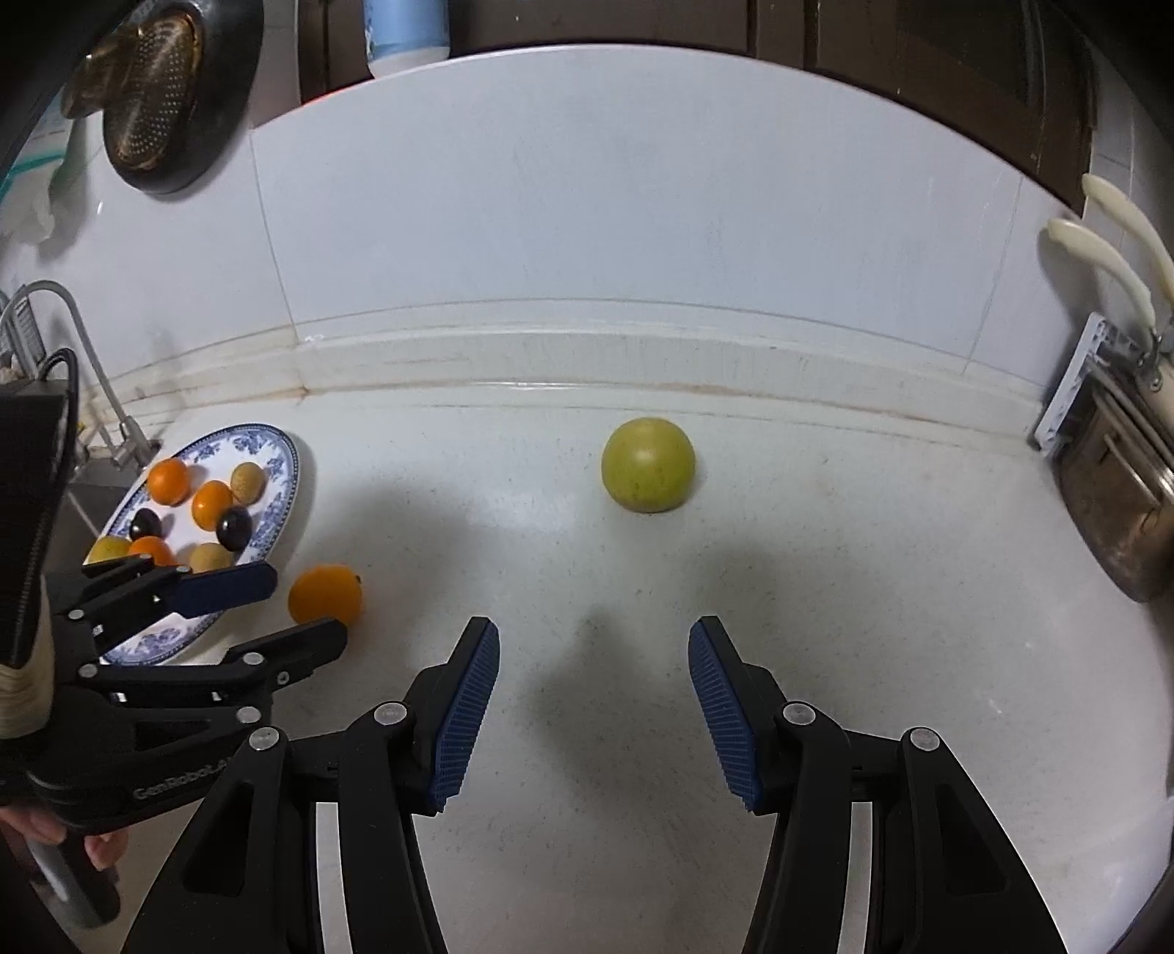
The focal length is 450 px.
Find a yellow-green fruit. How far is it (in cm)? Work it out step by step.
Position in the image: (650, 461)
Opposite edges: (648, 417), (648, 512)
Apparent size = 512 - 417 = 95 px
Actual size ≈ 4.7 cm
Depth = focal length * actual size / apparent size = 450 * 4.7 / 95 = 22.3 cm
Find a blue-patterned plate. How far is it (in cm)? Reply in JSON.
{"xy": [218, 452], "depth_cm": 27.3}
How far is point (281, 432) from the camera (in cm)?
27.7
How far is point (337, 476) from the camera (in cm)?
26.3
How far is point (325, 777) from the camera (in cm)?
6.0
